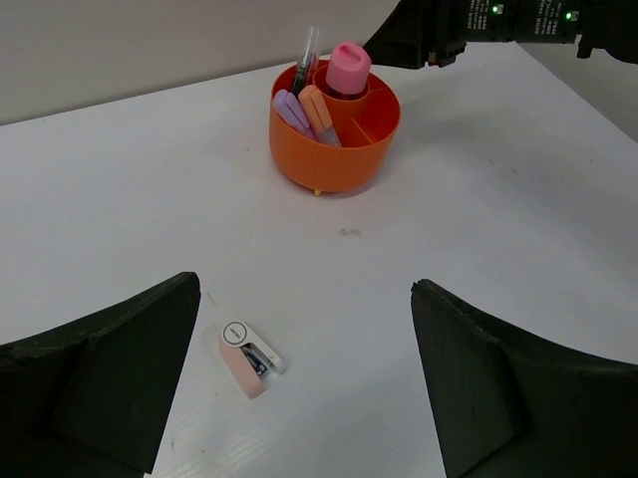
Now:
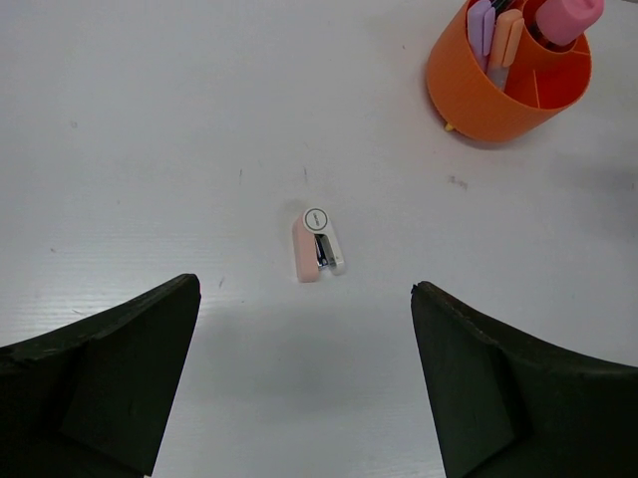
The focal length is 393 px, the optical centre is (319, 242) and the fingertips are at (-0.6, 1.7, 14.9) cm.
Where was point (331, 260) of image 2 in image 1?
[268, 362]
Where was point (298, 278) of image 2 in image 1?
[246, 396]
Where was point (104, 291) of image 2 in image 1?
out of view
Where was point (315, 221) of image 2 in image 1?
[235, 335]
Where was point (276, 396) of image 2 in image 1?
out of view
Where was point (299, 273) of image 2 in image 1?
[245, 391]
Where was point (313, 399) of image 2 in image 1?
out of view
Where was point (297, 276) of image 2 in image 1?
[245, 395]
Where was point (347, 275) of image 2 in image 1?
[292, 368]
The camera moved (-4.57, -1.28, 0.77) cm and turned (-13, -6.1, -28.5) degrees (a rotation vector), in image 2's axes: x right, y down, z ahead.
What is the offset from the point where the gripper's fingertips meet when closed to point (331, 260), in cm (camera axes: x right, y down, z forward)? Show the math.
In image 1: (268, 362)
Lens distortion: small
With the camera's turn undone = (268, 362) rotated by (13, 6.1, 28.5) degrees = (282, 245)
Disparity in x = 282 - 331 = -49 px
Pixels from centre = 282 - 319 = -37 px
Depth = (focal length · move right - pixels from centre · move ahead) / disparity = (393 · (-4.57) - (-37) · 0.77) / (-49) = (-1796.01 - (-28.49)) / (-49) = -1767.52 / (-49) = 36.1 cm
Right of the camera = (x - centre x) · depth / focal length = (331 - 319) · 36.1 / 393 = 1.1 cm
Down from the camera = (y - centre y) · depth / focal length = (260 - 242) · 36.1 / 393 = 1.7 cm
Offset = (right, down, depth) - fingertips = (1.1, 1.7, 36.1) - (-0.6, 1.7, 14.9) = (1.7, 0.0, 21.2) cm
Is that point where the fingertips would close? no
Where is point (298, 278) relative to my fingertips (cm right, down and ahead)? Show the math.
In image 1: (246, 396)
Lens distortion: small
With the camera's turn undone = (246, 396) rotated by (13, 6.1, 28.5) degrees = (251, 262)
Disparity in x = 251 - 298 = -47 px
Pixels from centre = 251 - 319 = -68 px
Depth = (focal length · move right - pixels from centre · move ahead) / disparity = (393 · (-4.57) - (-68) · 0.77) / (-47) = (-1796.01 - (-52.36)) / (-47) = -1743.65 / (-47) = 37.1 cm
Right of the camera = (x - centre x) · depth / focal length = (298 - 319) · 37.1 / 393 = -2.0 cm
Down from the camera = (y - centre y) · depth / focal length = (278 - 242) · 37.1 / 393 = 3.4 cm
Offset = (right, down, depth) - fingertips = (-2.0, 3.4, 37.1) - (-0.6, 1.7, 14.9) = (-1.4, 1.7, 22.2) cm
Is that point where the fingertips would close? no
